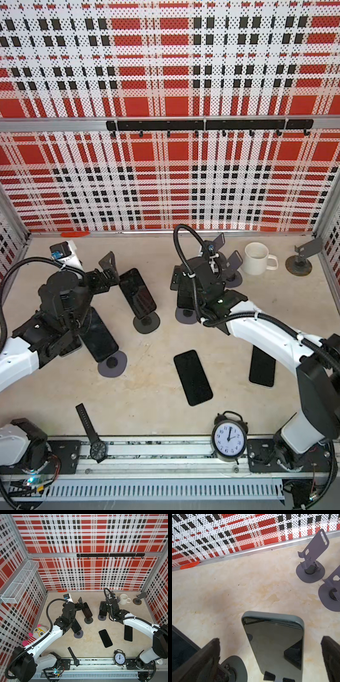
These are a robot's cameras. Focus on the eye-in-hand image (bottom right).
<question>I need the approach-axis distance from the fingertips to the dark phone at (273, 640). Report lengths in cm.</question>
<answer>2.3cm</answer>
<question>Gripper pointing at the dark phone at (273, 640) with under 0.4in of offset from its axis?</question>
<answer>No</answer>
